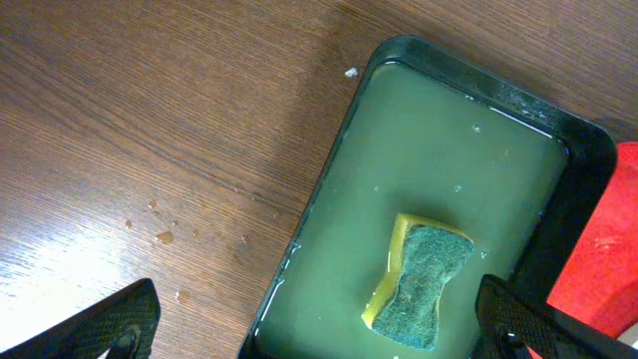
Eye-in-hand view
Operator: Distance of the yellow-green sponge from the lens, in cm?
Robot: 23.8
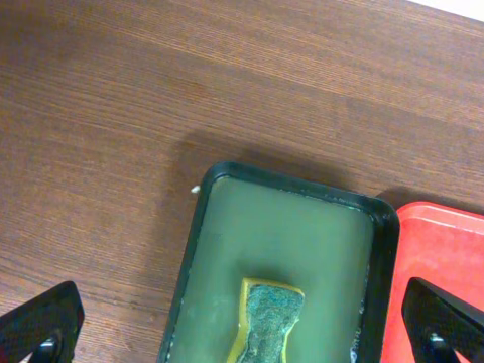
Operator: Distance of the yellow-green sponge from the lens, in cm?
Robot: 29.4
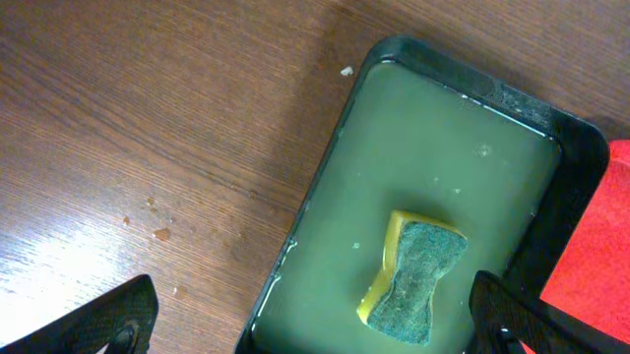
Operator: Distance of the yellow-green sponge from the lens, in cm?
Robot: 23.9
